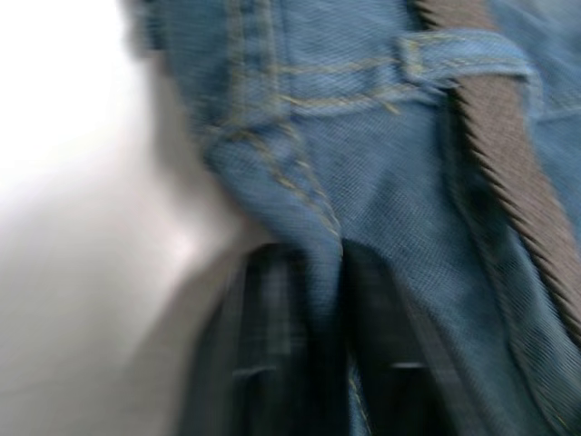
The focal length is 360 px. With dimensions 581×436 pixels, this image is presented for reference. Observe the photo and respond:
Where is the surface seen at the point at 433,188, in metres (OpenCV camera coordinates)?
(0.041, -0.007, 0.101)

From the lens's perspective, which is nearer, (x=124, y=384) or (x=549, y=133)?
(x=124, y=384)

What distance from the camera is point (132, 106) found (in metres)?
0.092

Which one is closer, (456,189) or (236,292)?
(236,292)

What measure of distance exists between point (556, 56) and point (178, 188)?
0.133 metres

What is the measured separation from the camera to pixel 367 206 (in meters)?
0.096

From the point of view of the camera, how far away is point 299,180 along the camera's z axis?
0.274 feet

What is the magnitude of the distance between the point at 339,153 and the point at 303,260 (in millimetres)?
31

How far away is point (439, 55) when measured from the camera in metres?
0.096

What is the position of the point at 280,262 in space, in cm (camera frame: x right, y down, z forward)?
(-0.2, 1.0, 7.7)

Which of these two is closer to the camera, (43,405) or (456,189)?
(43,405)

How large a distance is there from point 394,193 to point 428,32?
46 millimetres

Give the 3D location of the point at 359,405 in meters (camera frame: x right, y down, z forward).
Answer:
(0.016, 0.042, 0.078)

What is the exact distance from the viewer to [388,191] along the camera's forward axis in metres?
0.098

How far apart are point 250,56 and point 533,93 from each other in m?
0.087

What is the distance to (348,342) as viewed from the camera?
77 mm

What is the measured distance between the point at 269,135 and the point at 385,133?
0.034m

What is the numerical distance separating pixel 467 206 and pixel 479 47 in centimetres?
4.4

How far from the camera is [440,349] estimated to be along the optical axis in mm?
61

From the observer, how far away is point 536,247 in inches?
3.55

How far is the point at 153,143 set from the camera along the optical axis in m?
0.091
